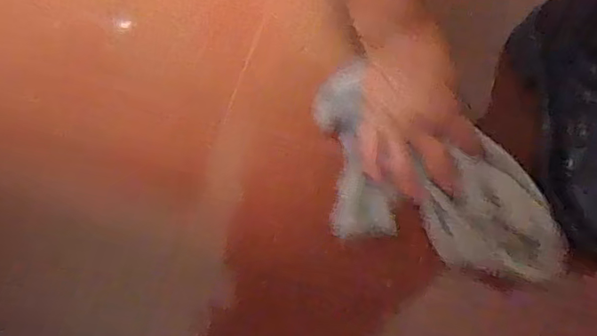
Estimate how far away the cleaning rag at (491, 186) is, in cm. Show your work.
Endpoints: (314, 117), (565, 267)
Real size: about 25.1 cm
Size in pixels = sqrt((565 - 314)^2 + (267 - 117)^2) = 292 px
Focal length: about 550 px
Depth = focal length * real size / size in pixels = 550 * 25.1 / 292 = 47.3 cm
